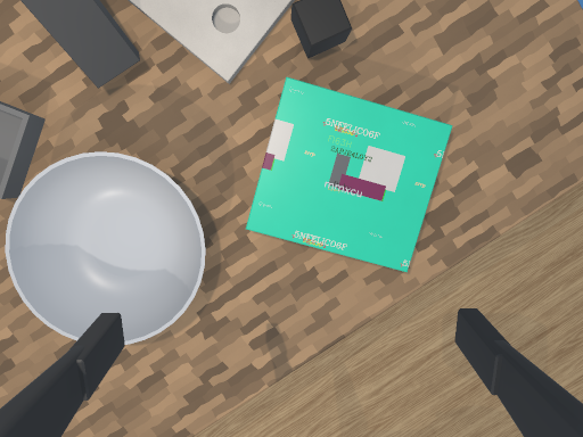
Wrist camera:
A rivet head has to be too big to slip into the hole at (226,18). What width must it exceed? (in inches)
about 1 inch
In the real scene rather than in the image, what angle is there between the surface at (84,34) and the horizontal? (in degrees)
about 34 degrees
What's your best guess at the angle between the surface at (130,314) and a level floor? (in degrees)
about 49 degrees
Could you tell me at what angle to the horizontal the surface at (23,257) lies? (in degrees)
about 66 degrees
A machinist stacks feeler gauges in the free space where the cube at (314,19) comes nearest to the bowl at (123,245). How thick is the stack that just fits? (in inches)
about 6 inches
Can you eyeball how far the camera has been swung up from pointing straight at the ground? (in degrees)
about 7 degrees
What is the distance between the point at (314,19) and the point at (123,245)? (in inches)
about 10 inches
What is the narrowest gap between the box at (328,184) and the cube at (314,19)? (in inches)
about 1 inch
